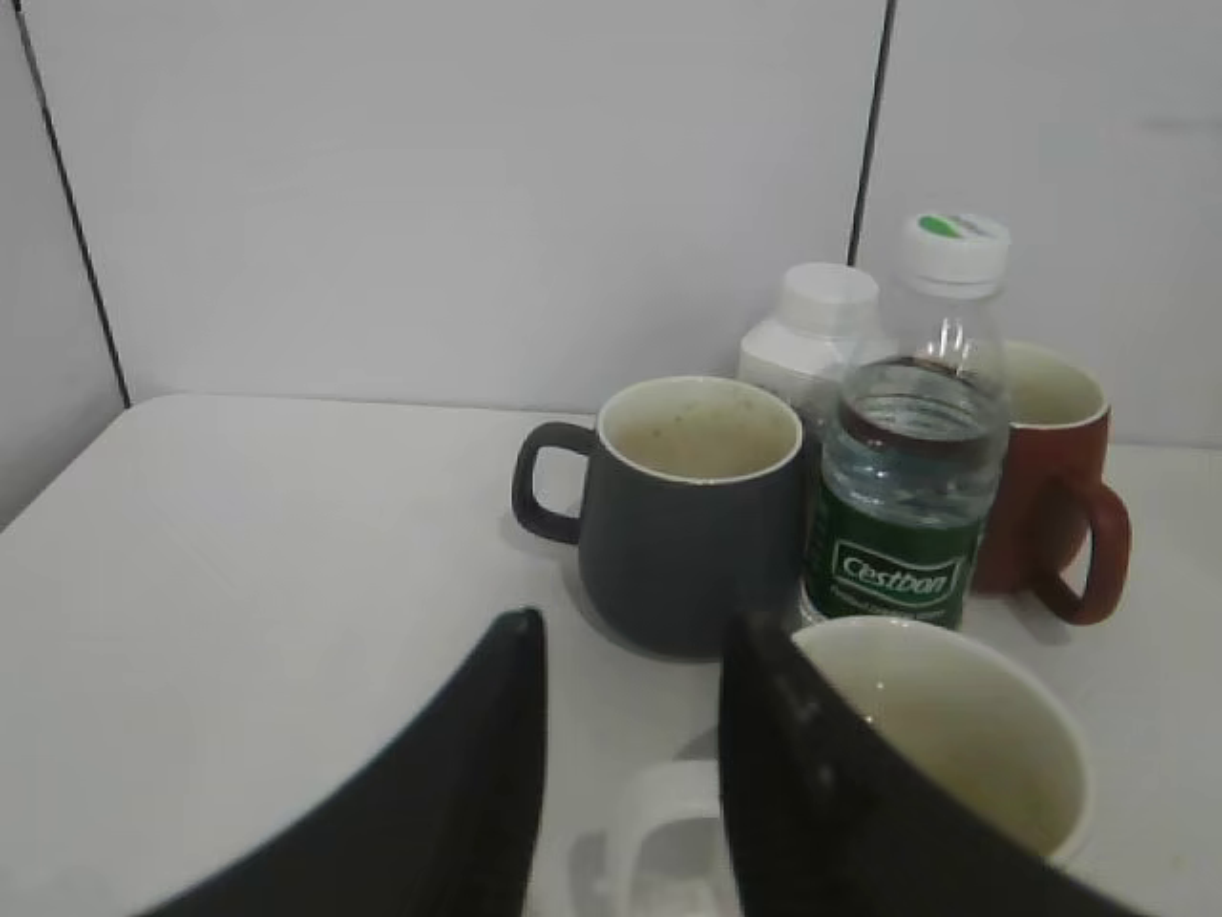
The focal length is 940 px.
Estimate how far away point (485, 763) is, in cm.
8.2
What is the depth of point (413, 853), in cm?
6.8
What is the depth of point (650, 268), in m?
0.49
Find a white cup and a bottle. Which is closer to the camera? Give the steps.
White cup: at (951, 705), depth ≈ 26.2 cm
Bottle: at (919, 430), depth ≈ 30.4 cm
Comparison: 26.2 < 30.4
Answer: white cup
